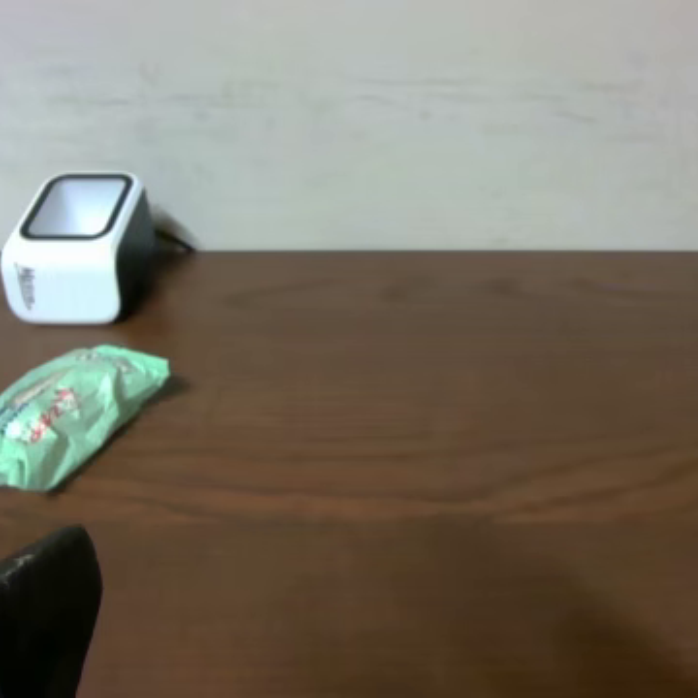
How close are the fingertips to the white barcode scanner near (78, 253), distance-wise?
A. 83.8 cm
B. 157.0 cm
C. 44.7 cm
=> C
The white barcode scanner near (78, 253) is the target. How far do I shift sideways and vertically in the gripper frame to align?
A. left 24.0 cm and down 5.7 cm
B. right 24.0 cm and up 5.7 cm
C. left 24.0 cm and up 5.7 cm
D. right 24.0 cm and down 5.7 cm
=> A
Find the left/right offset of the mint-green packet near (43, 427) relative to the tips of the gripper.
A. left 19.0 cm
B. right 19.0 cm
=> A
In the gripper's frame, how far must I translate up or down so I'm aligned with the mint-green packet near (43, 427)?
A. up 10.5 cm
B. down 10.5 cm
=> B
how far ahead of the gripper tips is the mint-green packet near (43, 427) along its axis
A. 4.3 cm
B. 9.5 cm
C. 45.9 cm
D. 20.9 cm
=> D
